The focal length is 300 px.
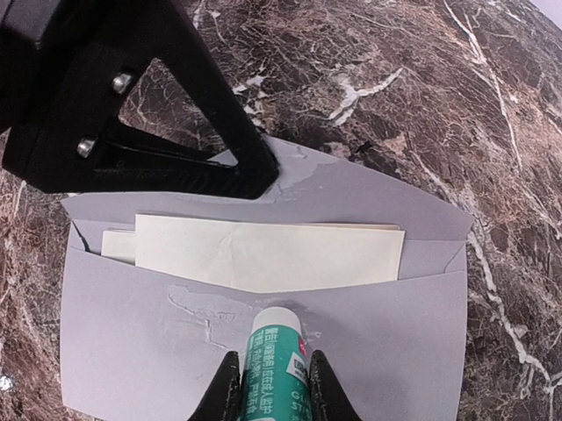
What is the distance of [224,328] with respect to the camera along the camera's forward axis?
13.3 cm

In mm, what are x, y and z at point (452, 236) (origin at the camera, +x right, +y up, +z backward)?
(96, -13, -140)

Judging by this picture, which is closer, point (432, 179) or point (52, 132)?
point (52, 132)

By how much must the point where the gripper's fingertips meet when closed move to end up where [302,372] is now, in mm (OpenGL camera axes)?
(8, 4, 13)

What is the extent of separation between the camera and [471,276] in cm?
13.7

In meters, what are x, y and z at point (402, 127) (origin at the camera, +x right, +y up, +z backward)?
(0.076, 0.049, -0.161)

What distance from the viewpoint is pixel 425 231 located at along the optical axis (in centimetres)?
13.8

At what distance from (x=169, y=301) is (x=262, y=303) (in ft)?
0.150

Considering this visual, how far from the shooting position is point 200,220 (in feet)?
0.443

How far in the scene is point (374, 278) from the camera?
5.41 inches

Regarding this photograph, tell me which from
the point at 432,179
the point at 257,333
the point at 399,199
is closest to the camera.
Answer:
the point at 257,333

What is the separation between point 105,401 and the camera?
122mm

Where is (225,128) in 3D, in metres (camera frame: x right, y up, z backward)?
(-0.014, 0.025, -0.089)

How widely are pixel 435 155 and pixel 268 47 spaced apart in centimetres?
12.5

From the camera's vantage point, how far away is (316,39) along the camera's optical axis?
7.10 inches

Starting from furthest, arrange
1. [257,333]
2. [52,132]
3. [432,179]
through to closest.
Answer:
[432,179], [257,333], [52,132]

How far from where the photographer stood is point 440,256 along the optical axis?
140 millimetres

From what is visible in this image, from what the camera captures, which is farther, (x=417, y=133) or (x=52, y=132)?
(x=417, y=133)

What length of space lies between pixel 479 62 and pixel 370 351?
0.222m

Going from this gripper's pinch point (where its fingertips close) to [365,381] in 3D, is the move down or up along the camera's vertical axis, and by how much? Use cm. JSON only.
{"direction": "down", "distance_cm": 3.0}

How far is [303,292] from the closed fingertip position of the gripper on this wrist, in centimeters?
4.8

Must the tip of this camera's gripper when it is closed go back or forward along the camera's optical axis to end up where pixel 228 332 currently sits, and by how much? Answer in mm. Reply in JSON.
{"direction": "forward", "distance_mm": 39}

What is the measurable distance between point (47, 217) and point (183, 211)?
100 millimetres

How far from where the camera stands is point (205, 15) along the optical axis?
0.626ft

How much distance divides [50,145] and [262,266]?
0.101 meters

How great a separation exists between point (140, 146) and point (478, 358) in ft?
0.630
